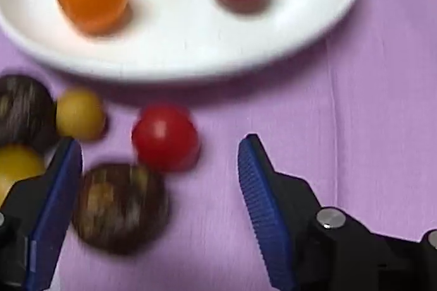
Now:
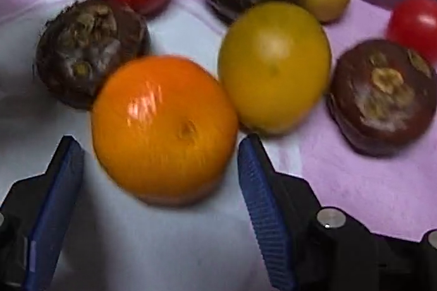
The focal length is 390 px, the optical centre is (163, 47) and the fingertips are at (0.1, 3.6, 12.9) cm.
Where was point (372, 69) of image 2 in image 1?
[88, 195]
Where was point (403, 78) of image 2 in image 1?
[114, 198]
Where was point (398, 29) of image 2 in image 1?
[135, 144]
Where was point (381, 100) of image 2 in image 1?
[95, 218]
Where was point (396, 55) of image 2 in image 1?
[116, 174]
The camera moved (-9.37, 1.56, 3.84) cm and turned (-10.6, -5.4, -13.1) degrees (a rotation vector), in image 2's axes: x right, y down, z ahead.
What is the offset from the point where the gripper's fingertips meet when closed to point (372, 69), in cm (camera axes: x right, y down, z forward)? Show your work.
Same point in image 1: (88, 195)
Lens distortion: too large to triangulate
Depth ≈ 11.7 cm
Right of the camera ≈ 7.0 cm
Down from the camera ≈ 0.8 cm
Offset = (right, down, depth) - fingertips = (7.0, 0.8, 11.7) - (0.1, 3.6, 12.9) = (6.9, -2.8, -1.2) cm
Between the fingers? no
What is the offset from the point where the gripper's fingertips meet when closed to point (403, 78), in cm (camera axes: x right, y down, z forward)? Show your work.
Same point in image 1: (114, 198)
Lens distortion: too large to triangulate
Depth ≈ 11.1 cm
Right of the camera ≈ 7.9 cm
Down from the camera ≈ 1.0 cm
Offset = (right, down, depth) - fingertips = (7.9, 1.0, 11.1) - (0.1, 3.6, 12.9) = (7.8, -2.6, -1.8) cm
Between the fingers? no
